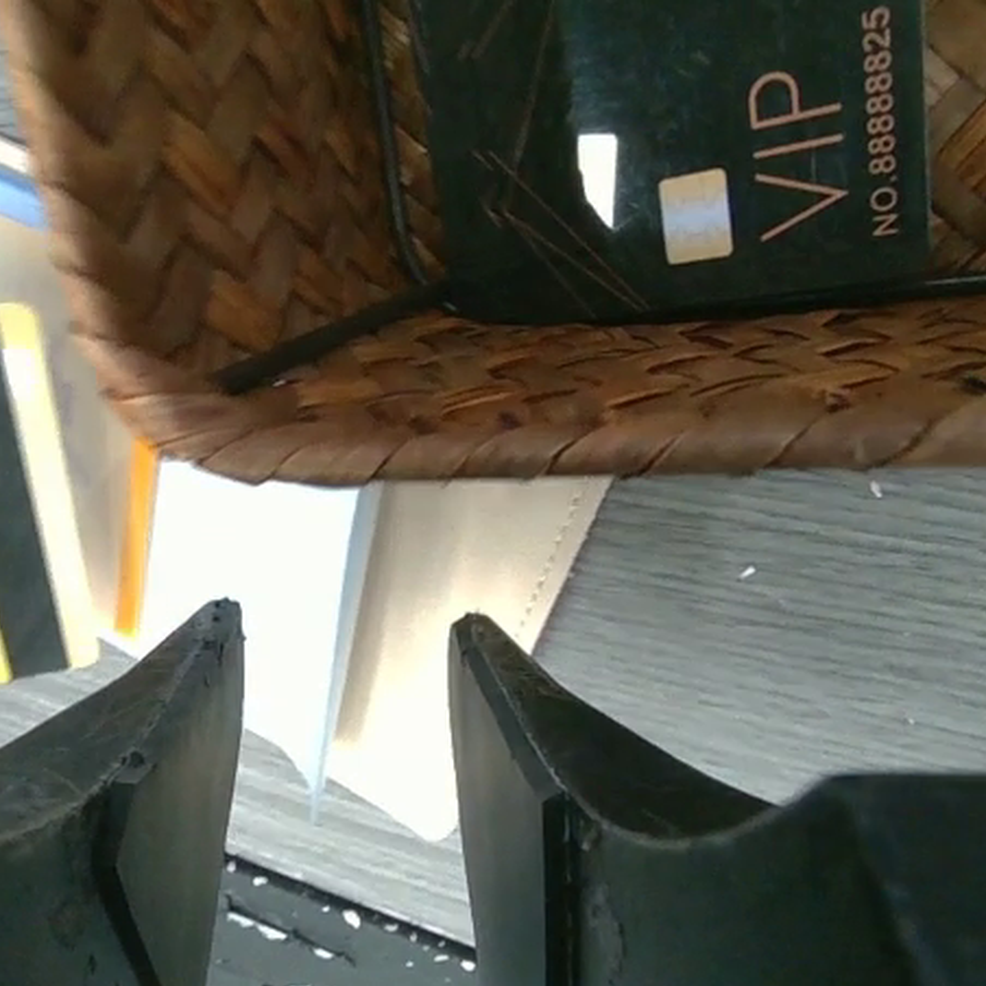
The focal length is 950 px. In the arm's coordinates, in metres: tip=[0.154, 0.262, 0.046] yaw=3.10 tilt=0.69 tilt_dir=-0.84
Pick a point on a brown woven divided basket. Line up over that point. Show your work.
Brown woven divided basket: pixel (193, 99)
Going straight down, the gripper lands at: (447, 546)
Error right in the picture ≈ -0.009 m
Error up in the picture ≈ 0.077 m
Picture right, in the arm's axes = (cos(yaw), sin(yaw)) = (cos(3.10), sin(3.10)) = (-0.999, 0.042)
Picture up, in the arm's axes = (-sin(yaw), cos(yaw)) = (-0.042, -0.999)
Move = error right × picture right + error up × picture up = -0.009 × (-0.999, 0.042) + 0.077 × (-0.042, -0.999) = (0.006, -0.077) m
Goal = tip + move = (0.154, 0.262) + (0.006, -0.077) = (0.160, 0.185) m
Length of the move = √(0.006² + (-0.077)²) = 0.077 m
Lined up before moving (within 0.02 m)? 0.077 ≥ 0.02, so no
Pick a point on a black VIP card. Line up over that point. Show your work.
Black VIP card: pixel (675, 142)
Going straight down, the gripper lands at: (447, 546)
Error right in the picture ≈ 0.037 m
Error up in the picture ≈ 0.073 m
Picture right, in the arm's axes = (cos(yaw), sin(yaw)) = (cos(3.10), sin(3.10)) = (-0.999, 0.042)
Picture up, in the arm's axes = (-sin(yaw), cos(yaw)) = (-0.042, -0.999)
Move = error right × picture right + error up × picture up = 0.037 × (-0.999, 0.042) + 0.073 × (-0.042, -0.999) = (-0.040, -0.071) m
Goal = tip + move = (0.154, 0.262) + (-0.040, -0.071) = (0.114, 0.191) m
Length of the move = √((-0.040)² + (-0.071)²) = 0.081 m
Lined up before moving (within 0.02 m)? 0.081 ≥ 0.02, so no
